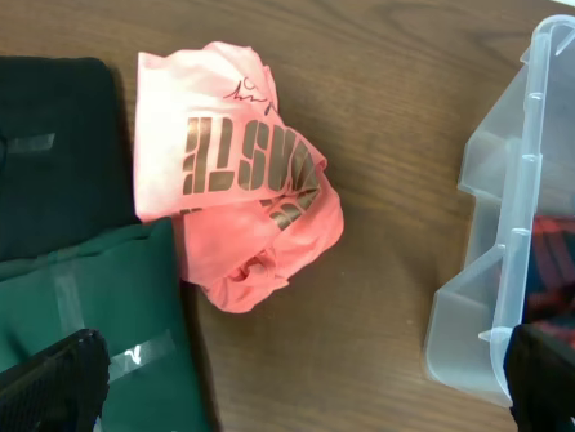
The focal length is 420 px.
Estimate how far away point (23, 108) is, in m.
0.30
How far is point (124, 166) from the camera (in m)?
0.32
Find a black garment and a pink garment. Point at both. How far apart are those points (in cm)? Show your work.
Black garment: pixel (58, 199), depth ≈ 28.7 cm
Pink garment: pixel (227, 168), depth ≈ 31.0 cm
Offset across the image ≈ 11.6 cm
Depth offset = 31.0 − 28.7 = 2.3 cm
Distance = √(offset across the image² + depth offset²) = √(11.6² + 2.3²) = 11.8 cm
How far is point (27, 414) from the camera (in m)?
0.07
